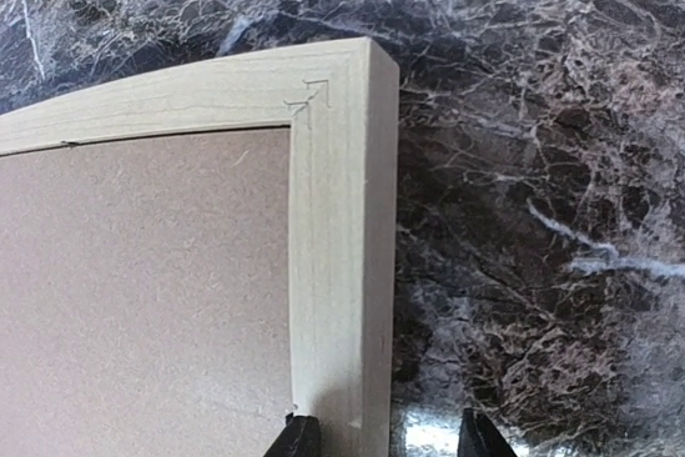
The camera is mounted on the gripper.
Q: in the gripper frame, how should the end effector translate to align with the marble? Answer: right by 52 mm and up by 41 mm
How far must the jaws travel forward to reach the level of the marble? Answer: 24 mm
